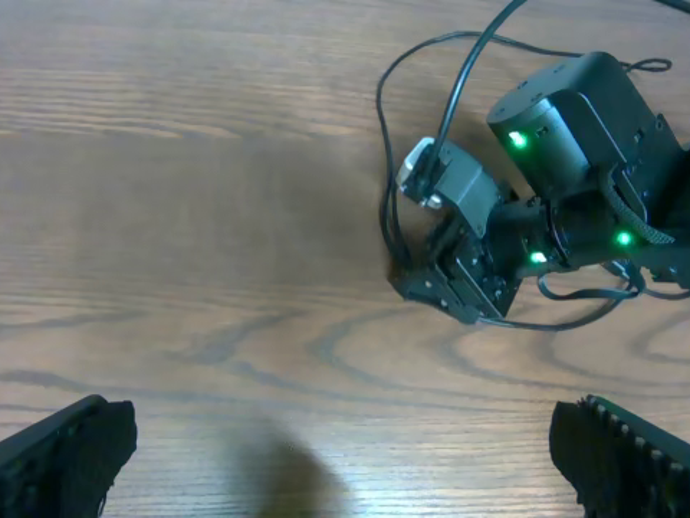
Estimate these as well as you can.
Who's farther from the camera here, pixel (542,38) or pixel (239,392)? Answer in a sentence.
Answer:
Checking pixel (542,38) against pixel (239,392), the farther from the camera turns out to be pixel (542,38).
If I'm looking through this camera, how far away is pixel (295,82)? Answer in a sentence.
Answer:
In camera coordinates, pixel (295,82) has a depth of 504 mm.
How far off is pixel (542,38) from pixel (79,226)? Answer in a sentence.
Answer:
distance from pixel (79,226) to pixel (542,38) is roughly 556 mm
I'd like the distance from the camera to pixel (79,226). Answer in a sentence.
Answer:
The depth of pixel (79,226) is 426 mm.
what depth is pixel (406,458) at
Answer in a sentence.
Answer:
The distance from the camera to pixel (406,458) is 387 mm.
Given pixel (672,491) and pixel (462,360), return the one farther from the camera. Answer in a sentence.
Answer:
Of pixel (672,491) and pixel (462,360), the more distant from the viewpoint is pixel (462,360).
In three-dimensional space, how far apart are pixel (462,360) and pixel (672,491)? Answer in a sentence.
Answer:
The vector from pixel (462,360) to pixel (672,491) has a length of 365 mm.
